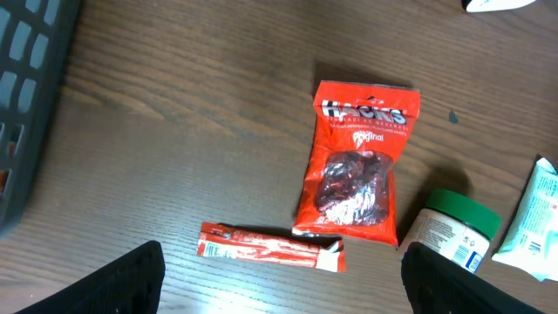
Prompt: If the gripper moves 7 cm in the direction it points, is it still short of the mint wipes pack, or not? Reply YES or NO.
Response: YES

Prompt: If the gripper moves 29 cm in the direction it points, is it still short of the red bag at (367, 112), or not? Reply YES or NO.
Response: NO

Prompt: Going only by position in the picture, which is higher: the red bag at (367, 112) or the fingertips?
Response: the red bag at (367, 112)

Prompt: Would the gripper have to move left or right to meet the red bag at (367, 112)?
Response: right

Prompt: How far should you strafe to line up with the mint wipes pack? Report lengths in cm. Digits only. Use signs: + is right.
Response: +28.6

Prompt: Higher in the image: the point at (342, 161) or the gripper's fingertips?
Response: the point at (342, 161)

